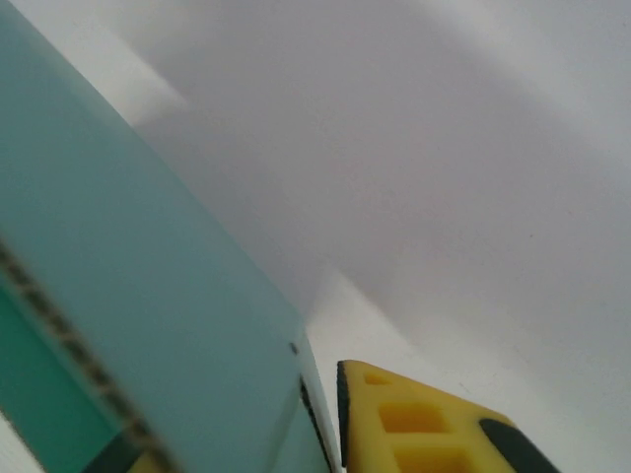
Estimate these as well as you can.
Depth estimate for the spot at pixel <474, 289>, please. About 198mm.
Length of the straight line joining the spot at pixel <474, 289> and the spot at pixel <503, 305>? About 17mm.
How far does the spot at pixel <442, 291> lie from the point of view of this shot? About 199mm.
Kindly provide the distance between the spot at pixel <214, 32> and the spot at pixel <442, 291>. About 195mm.
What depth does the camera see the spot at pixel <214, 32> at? About 223mm.
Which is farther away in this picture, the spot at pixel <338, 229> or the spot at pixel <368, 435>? The spot at pixel <338, 229>.
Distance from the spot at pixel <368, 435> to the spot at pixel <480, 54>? About 216mm.
